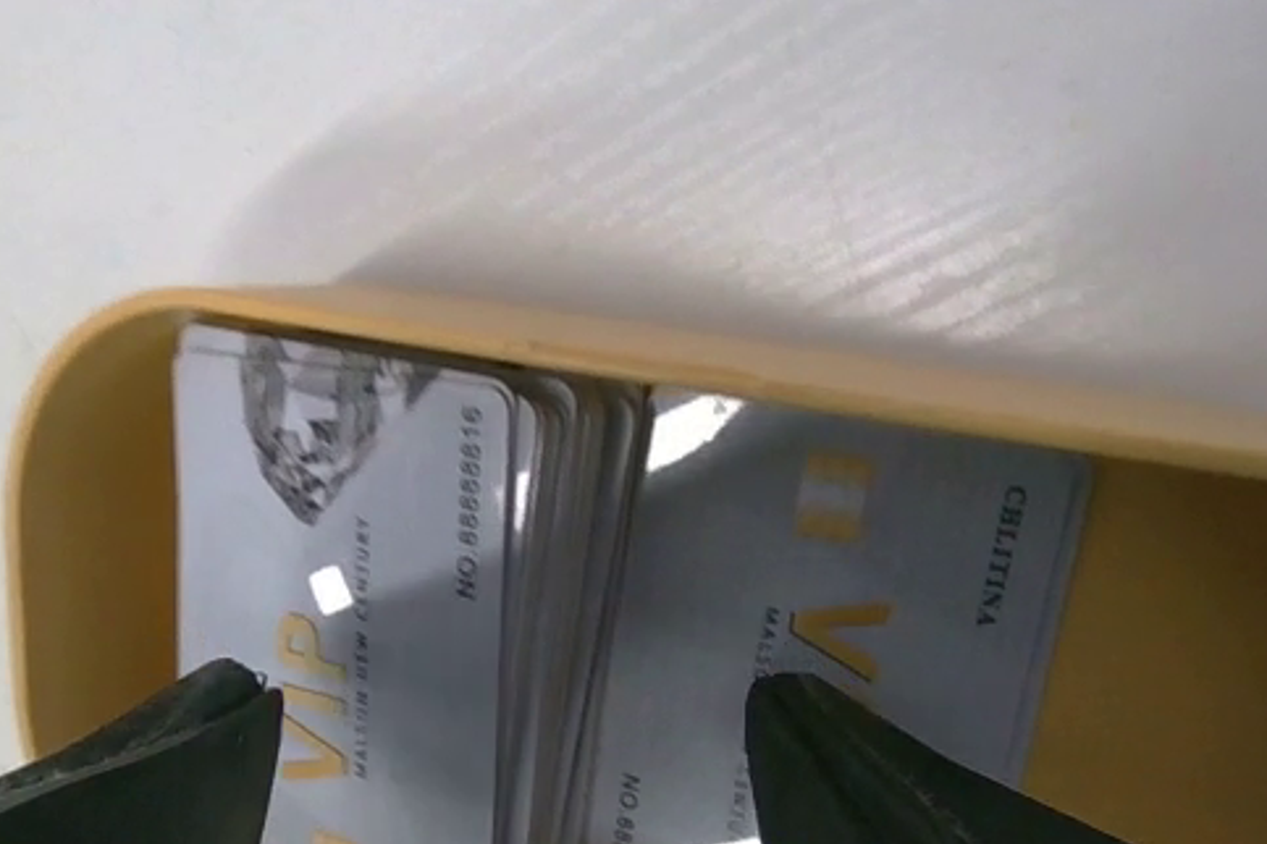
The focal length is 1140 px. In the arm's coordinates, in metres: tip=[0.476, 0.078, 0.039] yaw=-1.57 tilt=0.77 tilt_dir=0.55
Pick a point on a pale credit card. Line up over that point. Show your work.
Pale credit card: pixel (344, 446)
Where the gripper would land: (512, 688)
Gap right in the image: about -0.024 m
Gap up in the image: about 0.031 m
Image right, in the arm's axes = (cos(yaw), sin(yaw)) = (cos(-1.57), sin(-1.57)) = (0.001, -1.000)
Image up, in the arm's axes = (-sin(yaw), cos(yaw)) = (1.000, 0.001)
Move = gap right * image right + gap up * image up = -0.024 * (0.001, -1.000) + 0.031 * (1.000, 0.001) = (0.031, 0.024) m
New position = tip + move = (0.476, 0.078) + (0.031, 0.024) = (0.507, 0.102) m
Distance to move = sqrt(0.031^2 + 0.024^2) = 0.039 m
Lined up before the move (within 0.02 m)? 0.039 >= 0.02, so no
